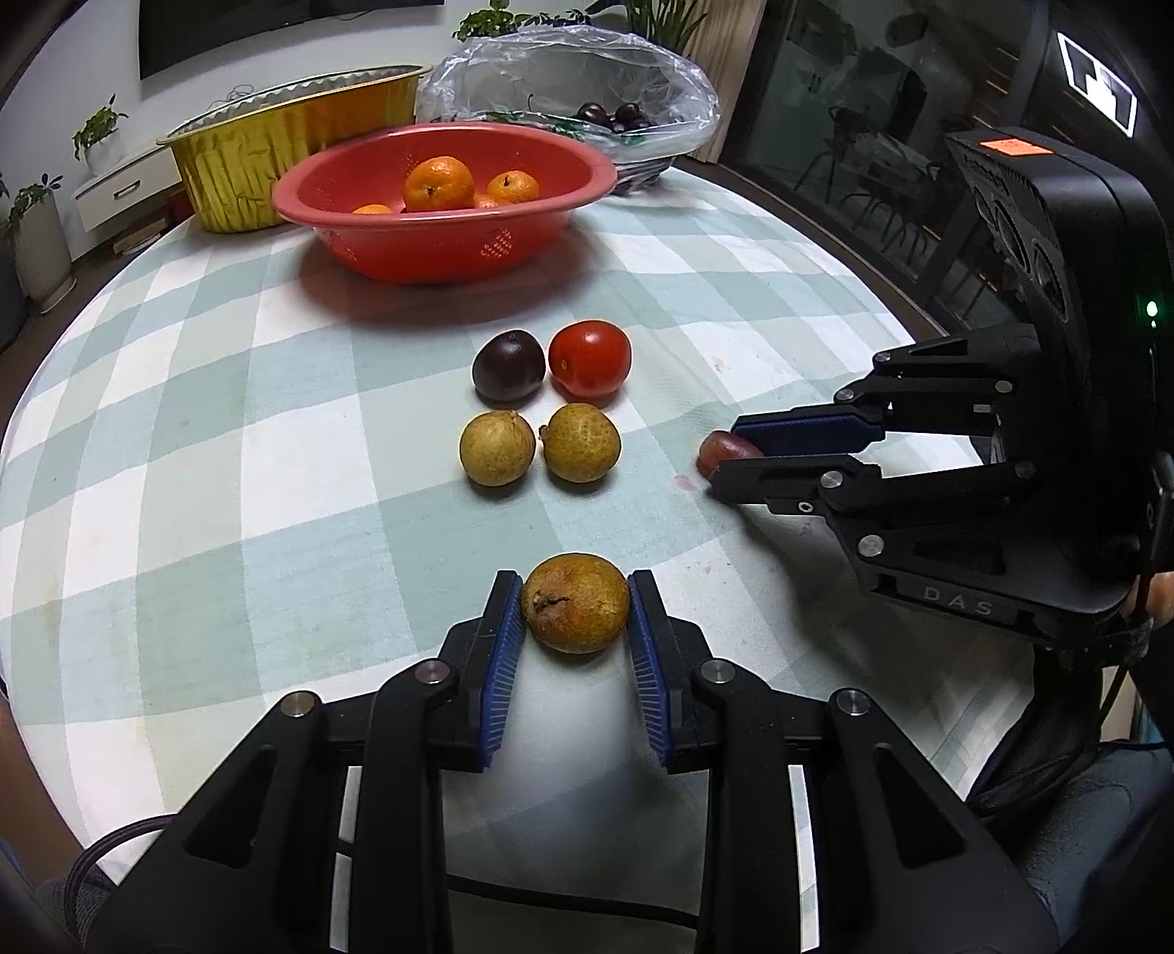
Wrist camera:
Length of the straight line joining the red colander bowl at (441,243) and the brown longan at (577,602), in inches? 6.4 in
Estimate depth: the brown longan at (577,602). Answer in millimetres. 104 mm
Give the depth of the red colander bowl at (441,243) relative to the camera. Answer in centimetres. 17.6 cm
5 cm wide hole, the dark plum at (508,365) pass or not Yes
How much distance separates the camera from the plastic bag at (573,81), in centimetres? 33.2 cm
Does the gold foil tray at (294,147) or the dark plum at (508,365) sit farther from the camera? The gold foil tray
